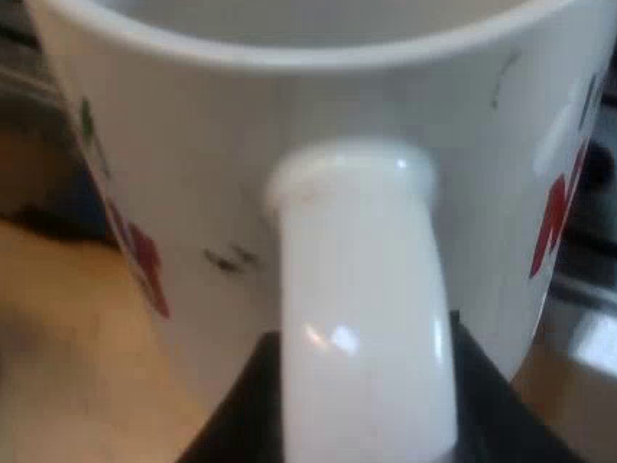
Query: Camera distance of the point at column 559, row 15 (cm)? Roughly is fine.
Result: Roughly 10 centimeters
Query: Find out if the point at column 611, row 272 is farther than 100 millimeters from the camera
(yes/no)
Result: Yes
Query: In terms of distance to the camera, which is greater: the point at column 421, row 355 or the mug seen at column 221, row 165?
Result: The mug seen at column 221, row 165
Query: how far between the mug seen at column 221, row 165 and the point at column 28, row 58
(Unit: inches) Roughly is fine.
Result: Roughly 7 inches
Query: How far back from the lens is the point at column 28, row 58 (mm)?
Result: Roughly 272 millimeters
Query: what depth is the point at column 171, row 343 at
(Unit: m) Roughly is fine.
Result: Roughly 0.16 meters
